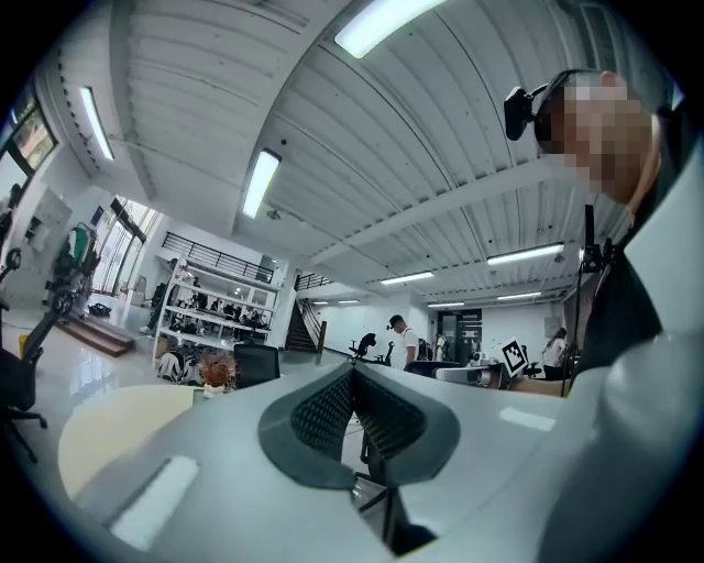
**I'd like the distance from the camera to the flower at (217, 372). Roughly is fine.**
64 cm.

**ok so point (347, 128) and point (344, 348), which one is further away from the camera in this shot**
Point (344, 348).

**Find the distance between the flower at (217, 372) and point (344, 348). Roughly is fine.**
489 cm.

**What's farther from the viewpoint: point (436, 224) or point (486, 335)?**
Point (486, 335).

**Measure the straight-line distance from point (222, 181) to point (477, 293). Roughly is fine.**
638 cm.

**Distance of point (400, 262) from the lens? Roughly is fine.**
360 cm.

